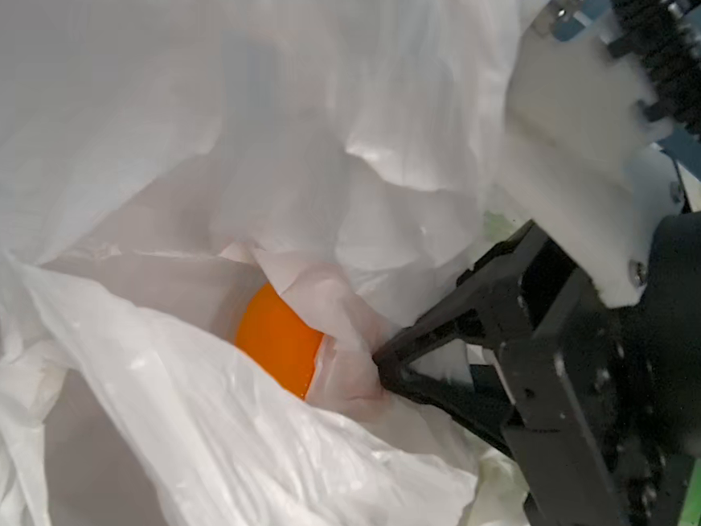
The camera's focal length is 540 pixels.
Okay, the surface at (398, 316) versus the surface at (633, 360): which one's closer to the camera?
The surface at (633, 360).

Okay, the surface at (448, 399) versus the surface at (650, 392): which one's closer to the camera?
The surface at (650, 392).

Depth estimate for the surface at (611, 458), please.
12.4 cm.

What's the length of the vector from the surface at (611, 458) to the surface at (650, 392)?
1.9 cm.

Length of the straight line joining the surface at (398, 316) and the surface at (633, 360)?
6.8 cm.

